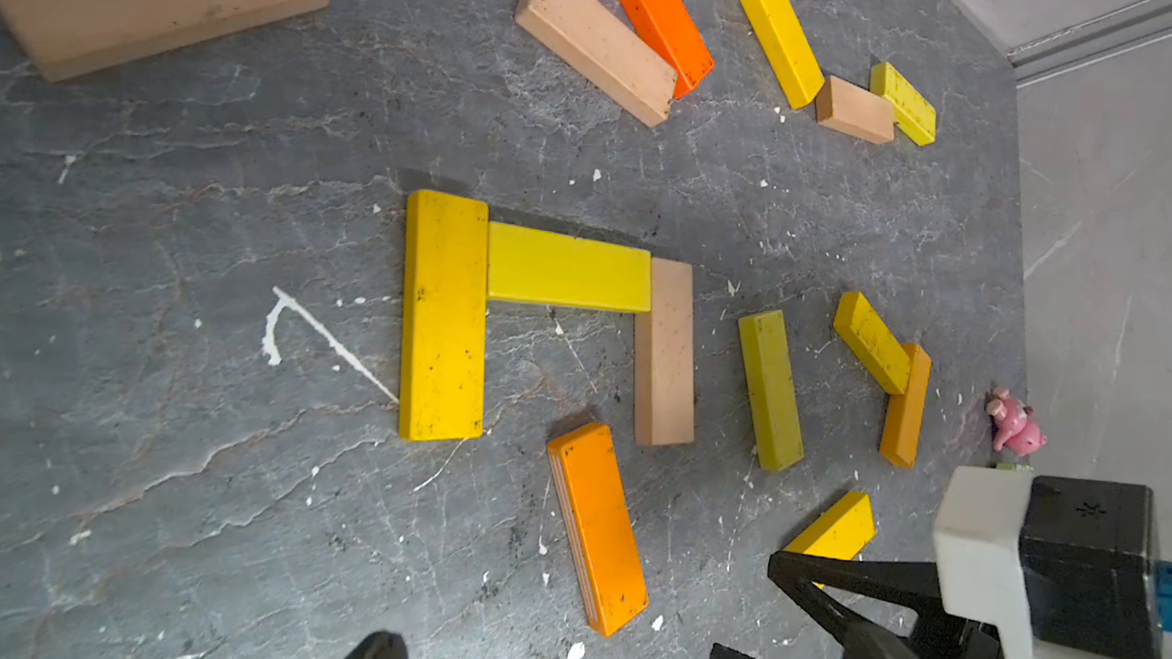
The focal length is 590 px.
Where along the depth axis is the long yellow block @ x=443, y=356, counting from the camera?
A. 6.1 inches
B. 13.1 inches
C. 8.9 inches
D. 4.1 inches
C
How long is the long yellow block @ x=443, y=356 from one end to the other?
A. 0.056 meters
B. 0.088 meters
B
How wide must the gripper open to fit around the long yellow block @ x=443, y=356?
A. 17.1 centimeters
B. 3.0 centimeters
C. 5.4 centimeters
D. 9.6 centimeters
B
